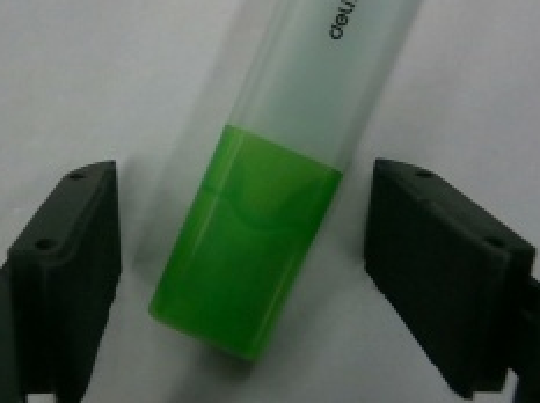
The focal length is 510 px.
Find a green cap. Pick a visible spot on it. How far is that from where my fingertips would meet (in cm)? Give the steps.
Where the fingertips would meet: at (246, 195), depth ≈ 11.4 cm
Green cap: at (246, 232), depth ≈ 9.6 cm
Forward = object depth − fingertip depth = 9.6 − 11.4 = -1.8 cm
Right of the fingertips ≈ -0.1 cm
Down from the fingertips ≈ 0.6 cm
Distance = √(forward² + right² + down²) = √((-1.8)² + (-0.1)² + 0.6²) = 1.9 cm
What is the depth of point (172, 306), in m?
0.098
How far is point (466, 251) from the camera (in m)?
0.067
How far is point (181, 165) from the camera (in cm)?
10.9
